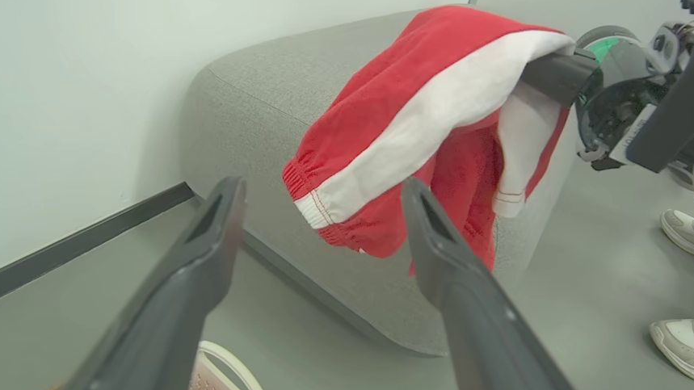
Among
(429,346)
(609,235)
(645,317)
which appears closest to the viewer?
(429,346)

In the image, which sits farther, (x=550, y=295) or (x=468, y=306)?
(x=550, y=295)

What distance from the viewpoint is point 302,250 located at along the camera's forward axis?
1.827 feet

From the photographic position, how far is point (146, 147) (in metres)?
0.656

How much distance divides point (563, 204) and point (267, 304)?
2.704ft

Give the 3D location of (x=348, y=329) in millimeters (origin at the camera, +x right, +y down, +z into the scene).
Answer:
(3, 226, 664)

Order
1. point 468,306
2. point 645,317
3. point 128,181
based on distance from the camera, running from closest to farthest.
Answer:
1. point 468,306
2. point 128,181
3. point 645,317

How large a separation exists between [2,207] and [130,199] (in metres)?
0.204

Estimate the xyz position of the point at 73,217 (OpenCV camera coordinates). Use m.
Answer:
(-0.449, 0.039, 0.602)

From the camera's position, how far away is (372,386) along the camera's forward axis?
0.603m

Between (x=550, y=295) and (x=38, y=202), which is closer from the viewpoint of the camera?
(x=38, y=202)

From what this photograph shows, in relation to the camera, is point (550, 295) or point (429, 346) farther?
point (550, 295)

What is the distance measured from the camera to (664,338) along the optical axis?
706 mm

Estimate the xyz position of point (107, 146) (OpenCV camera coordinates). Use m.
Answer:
(-0.384, -0.077, 0.590)

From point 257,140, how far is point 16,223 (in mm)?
380

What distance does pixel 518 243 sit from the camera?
0.463 metres

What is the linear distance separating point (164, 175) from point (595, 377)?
2.737ft

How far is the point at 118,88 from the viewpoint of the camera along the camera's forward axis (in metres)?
0.558

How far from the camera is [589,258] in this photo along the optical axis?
0.901 metres

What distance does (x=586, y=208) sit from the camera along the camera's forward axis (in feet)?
3.491

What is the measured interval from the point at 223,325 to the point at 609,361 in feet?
2.163

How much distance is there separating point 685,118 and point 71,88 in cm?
63.9

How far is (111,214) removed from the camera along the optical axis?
66.5 centimetres
